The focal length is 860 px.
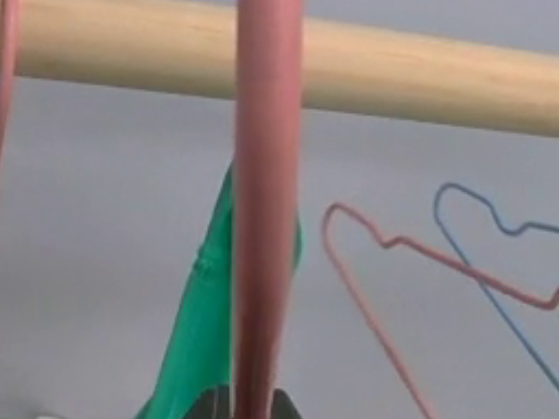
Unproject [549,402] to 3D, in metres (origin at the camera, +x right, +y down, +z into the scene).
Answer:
(0.265, 0.190, 0.832)

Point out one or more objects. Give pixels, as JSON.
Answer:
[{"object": "pink hanger", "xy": [265, 99]}]

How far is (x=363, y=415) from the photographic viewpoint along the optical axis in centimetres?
82.5

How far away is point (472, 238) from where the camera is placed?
707 mm

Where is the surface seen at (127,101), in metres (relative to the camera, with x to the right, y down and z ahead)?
(-0.109, -0.076, 0.621)

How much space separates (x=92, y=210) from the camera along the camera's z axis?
0.674 metres

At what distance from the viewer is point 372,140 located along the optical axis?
0.650m

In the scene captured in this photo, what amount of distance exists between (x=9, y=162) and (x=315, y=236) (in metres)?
0.244

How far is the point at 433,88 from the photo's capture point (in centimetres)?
28.0

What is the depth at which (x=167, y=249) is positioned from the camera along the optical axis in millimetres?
699

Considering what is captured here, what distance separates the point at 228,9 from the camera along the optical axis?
0.265m

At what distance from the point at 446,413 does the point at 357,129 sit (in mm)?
338

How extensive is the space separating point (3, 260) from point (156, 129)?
181 millimetres

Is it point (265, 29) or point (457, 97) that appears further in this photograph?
point (457, 97)

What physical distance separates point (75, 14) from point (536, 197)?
1.695 feet

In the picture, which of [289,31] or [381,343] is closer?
[289,31]

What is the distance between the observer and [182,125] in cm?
63.5

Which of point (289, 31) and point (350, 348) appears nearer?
point (289, 31)
